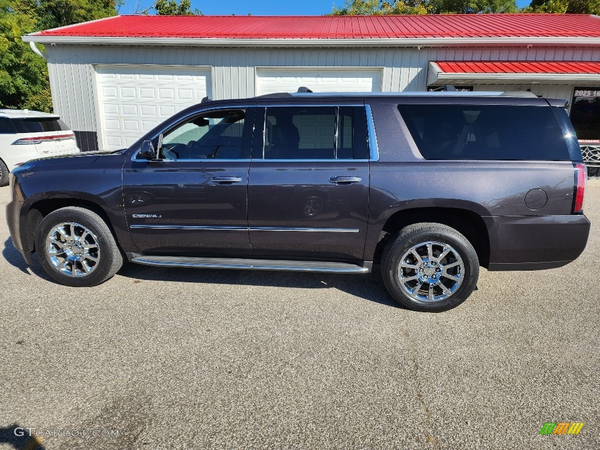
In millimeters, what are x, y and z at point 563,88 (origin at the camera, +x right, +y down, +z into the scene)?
(7429, -3859, 11523)

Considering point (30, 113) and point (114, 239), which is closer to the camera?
point (114, 239)

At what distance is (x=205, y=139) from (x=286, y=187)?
102cm

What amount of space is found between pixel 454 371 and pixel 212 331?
1864 millimetres

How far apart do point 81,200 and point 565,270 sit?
5.52 meters

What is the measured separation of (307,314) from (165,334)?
1.22 metres

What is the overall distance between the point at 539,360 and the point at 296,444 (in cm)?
196

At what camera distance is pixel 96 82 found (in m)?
11.6

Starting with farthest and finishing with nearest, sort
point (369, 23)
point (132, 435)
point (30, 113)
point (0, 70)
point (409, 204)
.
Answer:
point (0, 70), point (369, 23), point (30, 113), point (409, 204), point (132, 435)

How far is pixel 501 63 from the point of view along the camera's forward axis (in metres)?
10.9

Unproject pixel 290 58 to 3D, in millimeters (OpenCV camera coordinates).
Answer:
(-248, -4546, 11141)

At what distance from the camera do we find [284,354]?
9.93ft

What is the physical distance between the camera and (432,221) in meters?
3.86

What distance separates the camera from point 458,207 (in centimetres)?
359

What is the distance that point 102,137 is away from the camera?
1186 cm

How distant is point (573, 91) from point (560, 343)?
11207 millimetres

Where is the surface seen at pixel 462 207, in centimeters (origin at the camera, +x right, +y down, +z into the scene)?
(142, -15, 358)

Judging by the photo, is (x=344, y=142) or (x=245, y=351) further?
(x=344, y=142)

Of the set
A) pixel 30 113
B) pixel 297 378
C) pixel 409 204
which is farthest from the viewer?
pixel 30 113

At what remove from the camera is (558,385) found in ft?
8.84

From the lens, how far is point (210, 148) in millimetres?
4016

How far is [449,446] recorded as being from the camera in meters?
2.18
